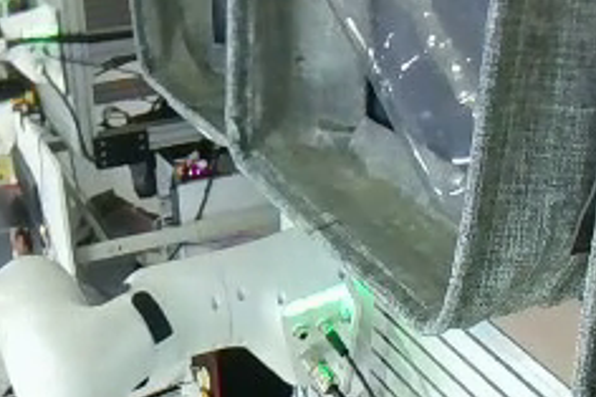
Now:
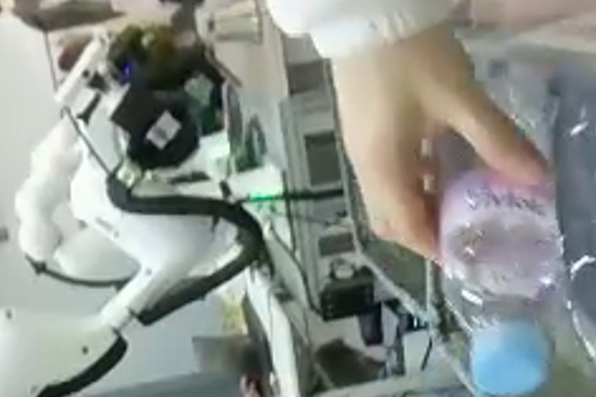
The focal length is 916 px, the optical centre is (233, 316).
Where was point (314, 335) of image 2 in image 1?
[85, 184]
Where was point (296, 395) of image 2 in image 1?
[68, 244]
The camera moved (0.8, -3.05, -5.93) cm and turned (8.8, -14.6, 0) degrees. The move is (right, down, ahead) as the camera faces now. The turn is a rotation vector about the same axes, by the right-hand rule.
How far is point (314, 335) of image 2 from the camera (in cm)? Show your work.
In image 1: (85, 184)
Lens distortion: small
With the camera's turn undone = (85, 184) rotated by (-8.8, 14.6, 0) degrees = (321, 327)
Parallax in y = 327 − 335 = -8 px, too small to triangulate
Estimated depth ≈ 280.3 cm
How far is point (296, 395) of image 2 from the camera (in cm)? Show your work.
In image 1: (68, 244)
Lens distortion: small
With the camera's turn undone = (68, 244) rotated by (-8.8, 14.6, 0) degrees = (304, 386)
Parallax in y = 386 − 395 = -9 px, too small to triangulate
Estimated depth ≈ 261.4 cm
